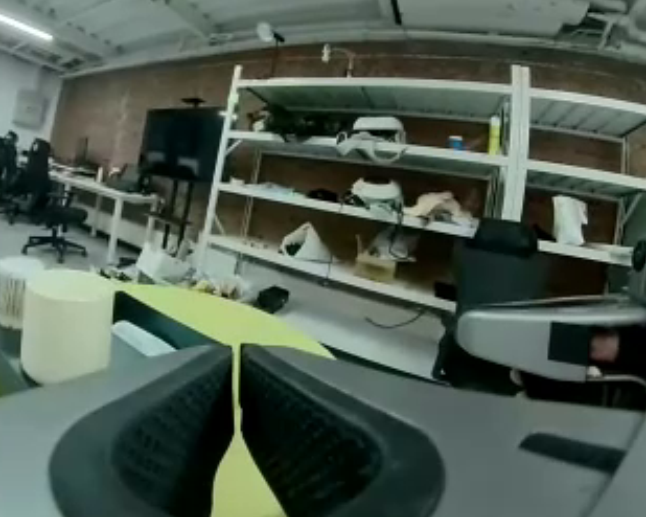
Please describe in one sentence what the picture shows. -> The picture shows a dark gripper in the foreground above a yellow-green surface, with white metal shelving, a brick wall, a large dark screen, desks and office chairs in the room beyond.
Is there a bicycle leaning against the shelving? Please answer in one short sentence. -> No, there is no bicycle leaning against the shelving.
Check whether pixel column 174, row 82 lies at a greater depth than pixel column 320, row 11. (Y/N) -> Y
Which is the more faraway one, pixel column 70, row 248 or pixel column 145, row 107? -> pixel column 145, row 107
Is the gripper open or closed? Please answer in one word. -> Closed
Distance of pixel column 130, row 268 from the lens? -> 2.49 m
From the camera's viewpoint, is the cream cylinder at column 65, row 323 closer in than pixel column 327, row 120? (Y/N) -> Y
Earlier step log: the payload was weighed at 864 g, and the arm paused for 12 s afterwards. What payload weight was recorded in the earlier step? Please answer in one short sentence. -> The recorded payload weight was 864 g.
